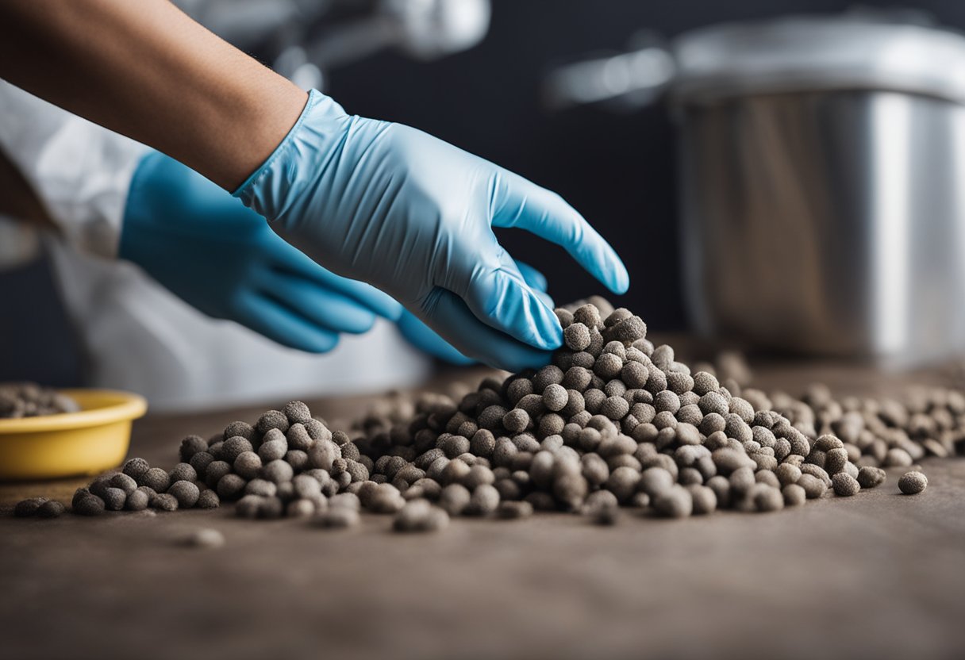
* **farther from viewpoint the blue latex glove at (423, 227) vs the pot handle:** pot handle
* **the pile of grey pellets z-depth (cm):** 54.2
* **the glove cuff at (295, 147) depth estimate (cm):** 57.0
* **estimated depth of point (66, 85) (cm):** 53.5
